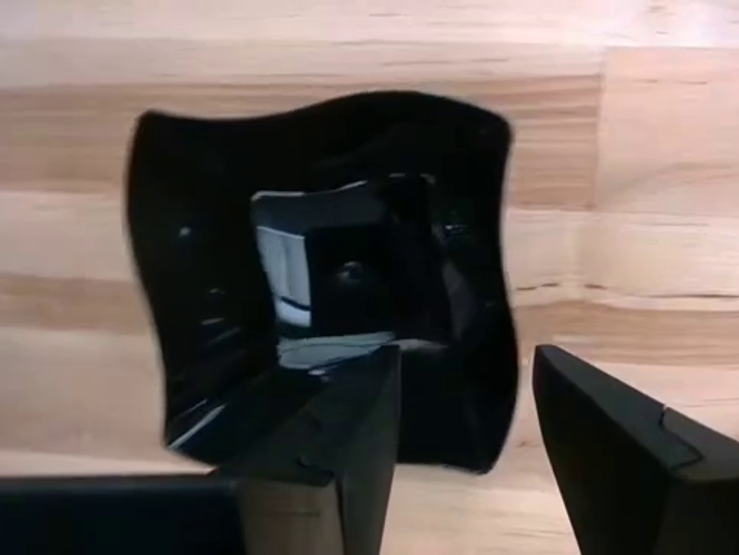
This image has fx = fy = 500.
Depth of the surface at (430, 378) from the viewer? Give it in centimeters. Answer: 15.2 centimeters
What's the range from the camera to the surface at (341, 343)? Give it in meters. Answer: 0.156 meters
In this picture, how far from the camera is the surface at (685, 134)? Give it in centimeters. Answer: 12.7 centimeters
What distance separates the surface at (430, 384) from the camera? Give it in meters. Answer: 0.152 meters
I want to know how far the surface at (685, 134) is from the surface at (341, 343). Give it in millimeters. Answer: 115 millimeters
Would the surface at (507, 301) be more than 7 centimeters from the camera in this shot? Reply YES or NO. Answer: YES
